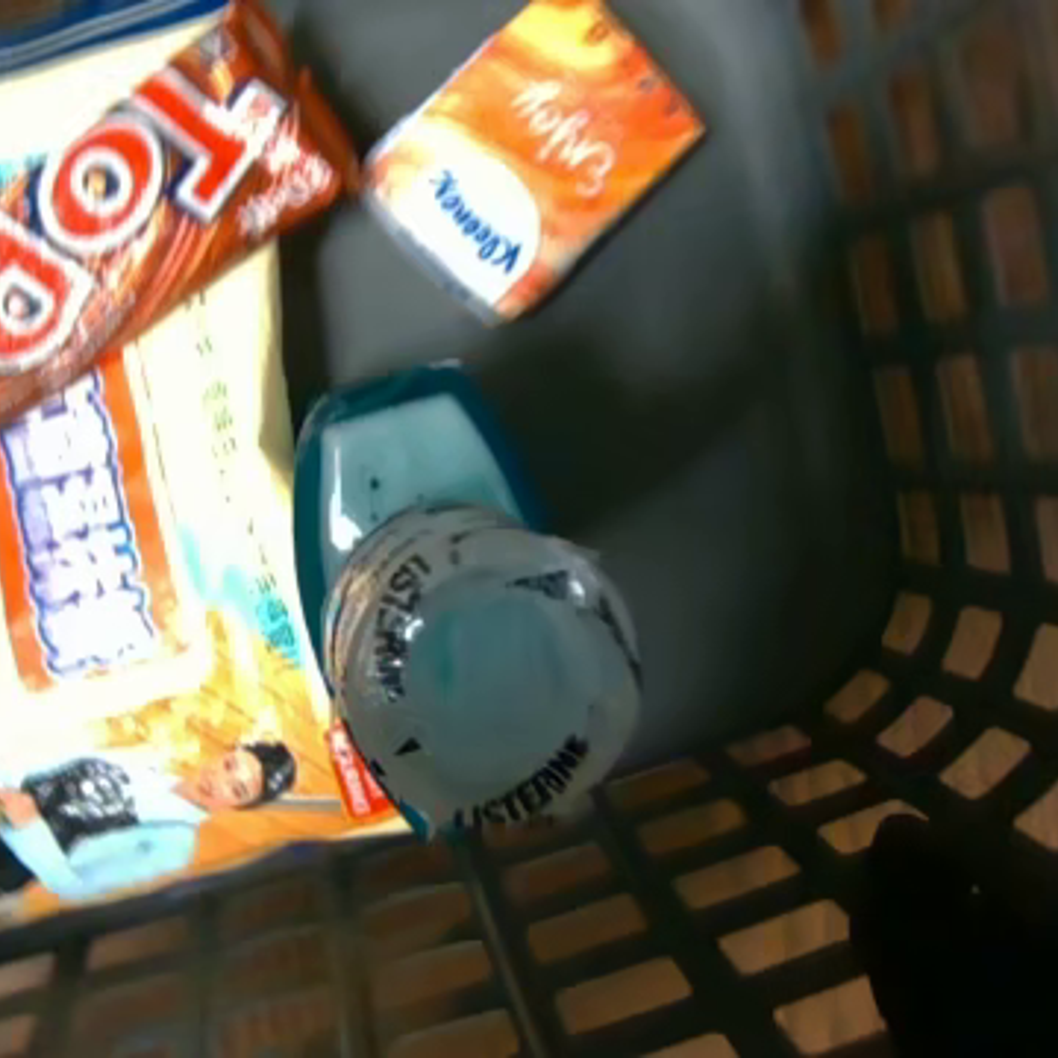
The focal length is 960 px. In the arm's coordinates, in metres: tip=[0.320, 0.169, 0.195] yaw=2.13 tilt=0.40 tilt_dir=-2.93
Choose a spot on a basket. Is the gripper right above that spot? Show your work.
Basket: pixel (906, 395)
Where the gripper would land: (311, 625)
Offset right in the image ~ 0.156 m
Offset up in the image ~ 0.058 m
Image right, in the arm's axes = (cos(yaw), sin(yaw)) = (cos(2.13), sin(2.13)) = (-0.531, 0.848)
Image up, in the arm's axes = (-sin(yaw), cos(yaw)) = (-0.848, -0.531)
Move = offset right * image right + offset up * image up = 0.156 * (-0.531, 0.848) + 0.058 * (-0.848, -0.531) = (-0.132, 0.101) m
New position = tip + move = (0.320, 0.169) + (-0.132, 0.101) = (0.188, 0.270) m
Length of the move = sqrt((-0.132)**2 + 0.101**2) = 0.166 m
Lined up (within 0.02 m)? 0.166 >= 0.02, so no
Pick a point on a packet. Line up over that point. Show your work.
Packet: pixel (553, 127)
Where the gripper would land: (311, 625)
Offset right in the image ~ 0.059 m
Offset up in the image ~ 0.121 m
Image right, in the arm's axes = (cos(yaw), sin(yaw)) = (cos(2.13), sin(2.13)) = (-0.531, 0.848)
Image up, in the arm's axes = (-sin(yaw), cos(yaw)) = (-0.848, -0.531)
Move = offset right * image right + offset up * image up = 0.059 * (-0.531, 0.848) + 0.121 * (-0.848, -0.531) = (-0.134, -0.014) m
New position = tip + move = (0.320, 0.169) + (-0.134, -0.014) = (0.186, 0.155) m
Length of the move = sqrt((-0.134)**2 + (-0.014)**2) = 0.135 m
Lined up to begin with (within 0.02 m)? 0.135 >= 0.02, so no
